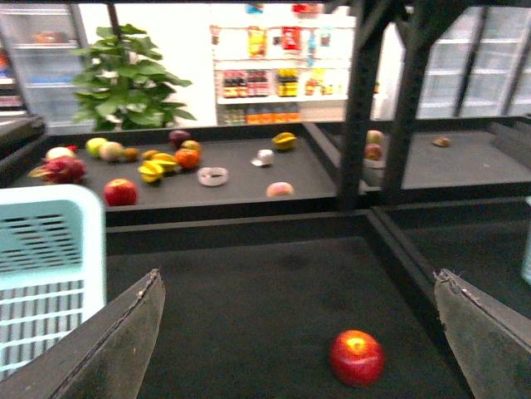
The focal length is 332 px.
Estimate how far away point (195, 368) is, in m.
0.541
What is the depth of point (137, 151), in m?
1.305
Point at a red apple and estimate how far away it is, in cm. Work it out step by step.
Location: (357, 358)
Edge pixels: (330, 358), (383, 358)
Apparent size = 383 − 330 = 53 px
True size ≈ 8.1 cm
Distance from the camera = focal length × true size / apparent size = 332 × 8.1 / 53 = 50.7 cm
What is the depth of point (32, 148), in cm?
125.4
